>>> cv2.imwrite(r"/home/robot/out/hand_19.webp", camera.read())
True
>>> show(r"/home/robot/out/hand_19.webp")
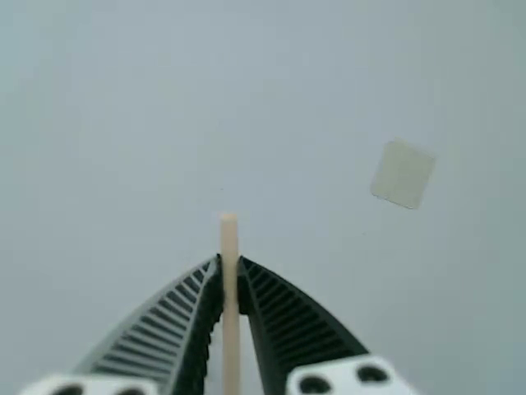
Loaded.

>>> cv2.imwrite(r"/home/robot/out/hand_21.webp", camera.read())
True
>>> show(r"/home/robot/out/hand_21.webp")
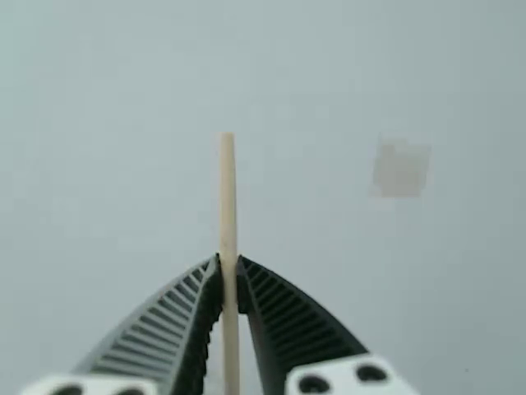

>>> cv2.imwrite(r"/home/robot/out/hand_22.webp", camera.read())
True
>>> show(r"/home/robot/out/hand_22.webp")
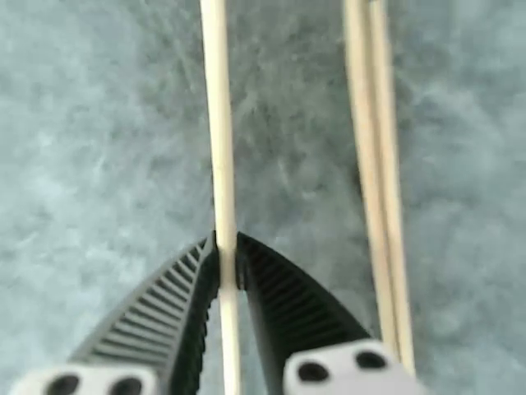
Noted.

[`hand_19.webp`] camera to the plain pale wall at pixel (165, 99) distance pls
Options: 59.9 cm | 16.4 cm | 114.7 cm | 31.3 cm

31.3 cm

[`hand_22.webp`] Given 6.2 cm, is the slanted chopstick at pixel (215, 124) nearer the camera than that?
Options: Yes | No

No

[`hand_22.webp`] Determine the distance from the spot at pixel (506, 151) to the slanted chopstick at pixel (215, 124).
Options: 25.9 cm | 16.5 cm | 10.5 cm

10.5 cm

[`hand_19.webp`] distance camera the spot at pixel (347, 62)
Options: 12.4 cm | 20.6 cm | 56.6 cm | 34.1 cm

34.1 cm

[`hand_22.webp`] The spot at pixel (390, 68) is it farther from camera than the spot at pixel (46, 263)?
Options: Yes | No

No

